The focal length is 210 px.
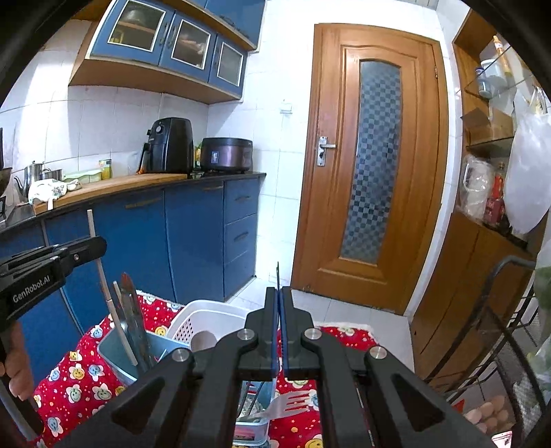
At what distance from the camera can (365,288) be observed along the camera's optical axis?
4.258 ft

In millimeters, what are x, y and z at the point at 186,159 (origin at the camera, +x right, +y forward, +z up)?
(-444, 929, 395)

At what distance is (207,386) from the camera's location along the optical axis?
5.0cm

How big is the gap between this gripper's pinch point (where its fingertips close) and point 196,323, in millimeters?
263

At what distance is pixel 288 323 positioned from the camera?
0.088 m

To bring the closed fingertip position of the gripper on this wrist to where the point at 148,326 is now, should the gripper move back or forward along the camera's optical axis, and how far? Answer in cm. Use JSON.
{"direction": "forward", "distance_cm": 21.8}

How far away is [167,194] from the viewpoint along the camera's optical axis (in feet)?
2.299

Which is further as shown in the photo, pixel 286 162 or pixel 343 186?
pixel 286 162

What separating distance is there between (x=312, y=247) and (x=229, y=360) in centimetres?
131.5

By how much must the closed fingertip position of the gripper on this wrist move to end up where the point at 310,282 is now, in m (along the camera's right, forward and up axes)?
(0.238, 1.308, -0.264)

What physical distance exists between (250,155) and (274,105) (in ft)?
1.305

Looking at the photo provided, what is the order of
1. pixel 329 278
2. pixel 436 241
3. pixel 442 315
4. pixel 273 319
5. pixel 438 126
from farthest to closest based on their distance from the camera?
pixel 329 278 → pixel 436 241 → pixel 438 126 → pixel 442 315 → pixel 273 319

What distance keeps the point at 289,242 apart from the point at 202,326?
114.1 centimetres

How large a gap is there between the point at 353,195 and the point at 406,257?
1.684 feet

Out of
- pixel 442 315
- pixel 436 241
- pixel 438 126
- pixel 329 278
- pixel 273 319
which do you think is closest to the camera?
pixel 273 319

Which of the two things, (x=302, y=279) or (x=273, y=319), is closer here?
(x=273, y=319)

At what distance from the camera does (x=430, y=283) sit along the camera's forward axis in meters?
0.978

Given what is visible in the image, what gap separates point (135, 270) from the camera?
62.5 cm

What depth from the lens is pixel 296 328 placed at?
0.084 metres

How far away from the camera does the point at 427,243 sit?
105.3 cm

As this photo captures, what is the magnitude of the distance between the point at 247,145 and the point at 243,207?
36.7 centimetres

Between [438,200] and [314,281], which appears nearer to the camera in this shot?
[438,200]

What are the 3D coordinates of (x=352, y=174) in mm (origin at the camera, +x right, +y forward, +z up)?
(441, 1128, 378)

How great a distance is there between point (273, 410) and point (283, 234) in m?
1.316

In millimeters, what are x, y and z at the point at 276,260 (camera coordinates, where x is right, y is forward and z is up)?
(3, 1526, -154)

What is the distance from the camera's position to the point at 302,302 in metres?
1.386

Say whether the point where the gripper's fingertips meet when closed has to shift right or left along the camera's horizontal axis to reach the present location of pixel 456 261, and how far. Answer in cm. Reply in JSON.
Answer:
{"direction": "right", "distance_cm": 84.4}
